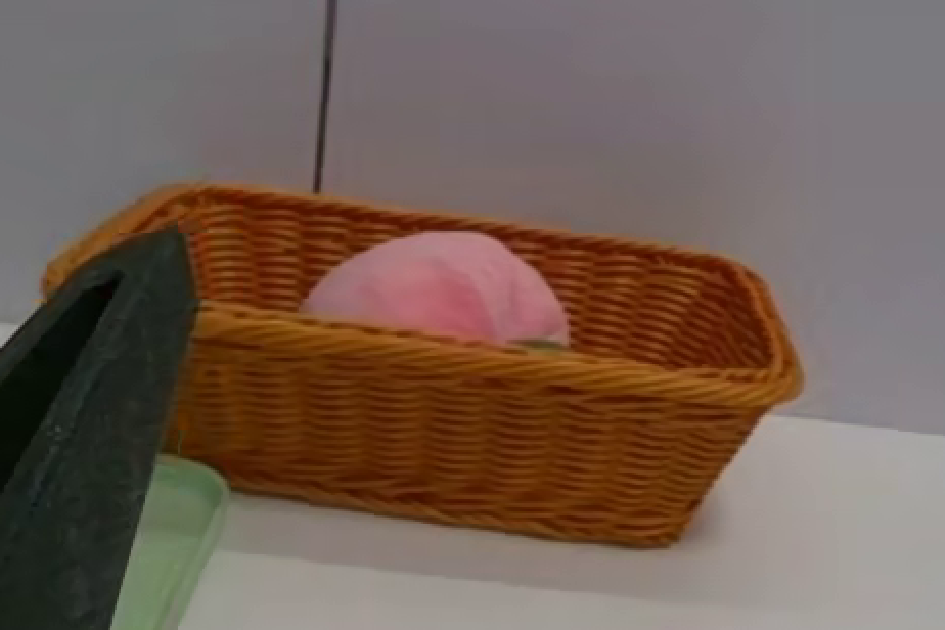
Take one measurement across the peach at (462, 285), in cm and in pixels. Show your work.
Actual size ~ 9.7 cm
Edges: (336, 266), (559, 300)
Size in the image = sqrt((559 - 336)**2 + (300 - 266)**2) = 226 px
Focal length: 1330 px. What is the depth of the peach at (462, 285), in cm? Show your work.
Distance = focal length * actual size / size in the image = 1330 * 9.7 / 226 = 57.1 cm
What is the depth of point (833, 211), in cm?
68.0
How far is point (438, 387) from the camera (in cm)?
49.5
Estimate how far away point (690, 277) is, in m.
0.65
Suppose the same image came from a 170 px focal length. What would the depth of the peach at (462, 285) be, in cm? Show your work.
Distance = focal length * actual size / size in the image = 170 * 9.7 / 226 = 7.3 cm
